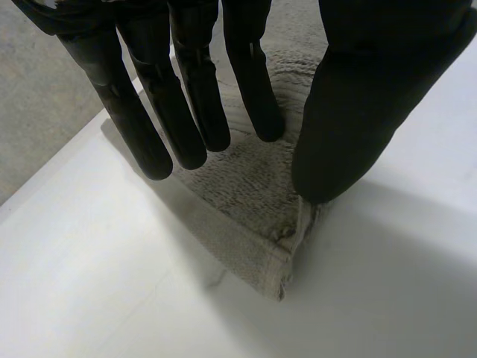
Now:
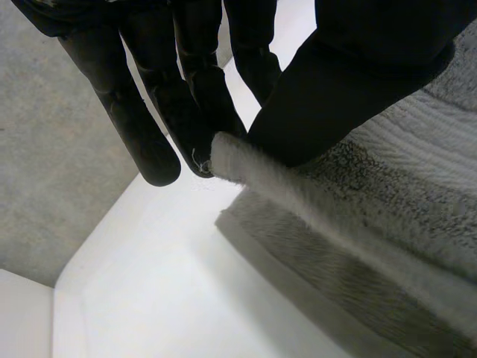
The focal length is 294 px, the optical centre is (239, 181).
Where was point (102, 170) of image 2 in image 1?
[46, 116]
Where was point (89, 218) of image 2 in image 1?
[28, 164]
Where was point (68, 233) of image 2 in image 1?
[4, 176]
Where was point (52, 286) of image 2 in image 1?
out of view
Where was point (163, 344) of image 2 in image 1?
[44, 262]
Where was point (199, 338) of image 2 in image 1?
[72, 254]
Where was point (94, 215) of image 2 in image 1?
[34, 162]
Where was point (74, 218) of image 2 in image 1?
[11, 161]
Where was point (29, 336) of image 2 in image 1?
out of view
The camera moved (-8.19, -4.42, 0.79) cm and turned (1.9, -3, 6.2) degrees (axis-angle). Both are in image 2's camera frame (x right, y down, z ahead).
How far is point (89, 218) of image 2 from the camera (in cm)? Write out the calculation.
Match in image 1: (28, 164)
Lens distortion: small
Corrected for the turn = (28, 164) rotated by (-1.9, 3, -6.2) degrees = (50, 195)
Shift in x = 50 - 89 = -39 px
Pixels from centre = 50 - 239 = -189 px
Depth = (focal length · move right - pixels from centre · move ahead) / shift = (294 · (-8.19) - (-189) · 0.79) / (-39) = (-2407.86 - (-149.31)) / (-39) = -2258.55 / (-39) = 57.9 cm
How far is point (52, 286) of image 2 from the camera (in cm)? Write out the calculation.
Match in image 1: out of view, so can't triangulate
Estimated depth ≈ 54.5 cm
